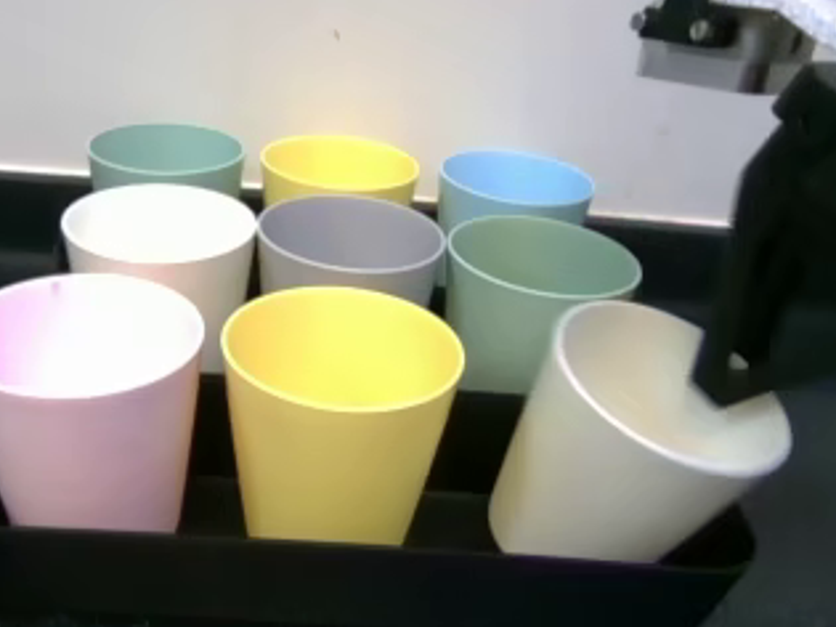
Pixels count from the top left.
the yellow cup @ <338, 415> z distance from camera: 25.3 centimetres
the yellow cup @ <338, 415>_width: 7.0 centimetres
